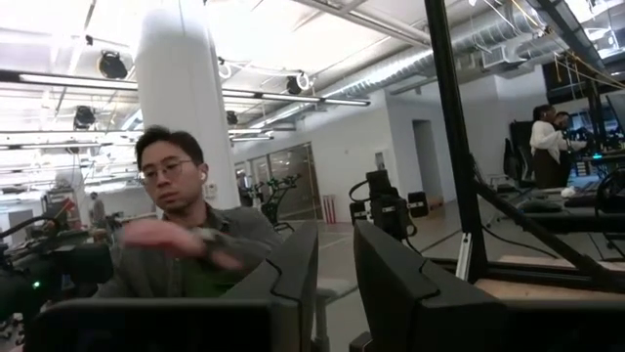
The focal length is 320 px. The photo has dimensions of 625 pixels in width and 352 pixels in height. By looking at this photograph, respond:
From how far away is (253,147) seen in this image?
5975mm

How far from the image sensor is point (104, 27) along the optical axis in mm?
3122

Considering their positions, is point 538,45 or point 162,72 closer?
point 162,72

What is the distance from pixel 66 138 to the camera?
5132 mm

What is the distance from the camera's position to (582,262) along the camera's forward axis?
2.030 ft

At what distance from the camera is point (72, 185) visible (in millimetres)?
5208

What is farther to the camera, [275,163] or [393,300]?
[275,163]

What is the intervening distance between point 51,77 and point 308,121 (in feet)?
12.86

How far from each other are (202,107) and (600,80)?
480.7 centimetres

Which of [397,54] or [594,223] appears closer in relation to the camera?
[594,223]

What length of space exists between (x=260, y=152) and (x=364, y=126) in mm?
1991

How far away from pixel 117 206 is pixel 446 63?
5.80 metres

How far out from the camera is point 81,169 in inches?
206.45

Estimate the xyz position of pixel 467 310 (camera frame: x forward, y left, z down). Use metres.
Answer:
(0.048, -0.024, 0.020)

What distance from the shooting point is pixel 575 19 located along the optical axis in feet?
10.80

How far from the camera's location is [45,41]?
309.5cm

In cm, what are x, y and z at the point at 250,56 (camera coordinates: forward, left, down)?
(431.7, 80.9, -167.0)

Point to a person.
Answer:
[186, 240]
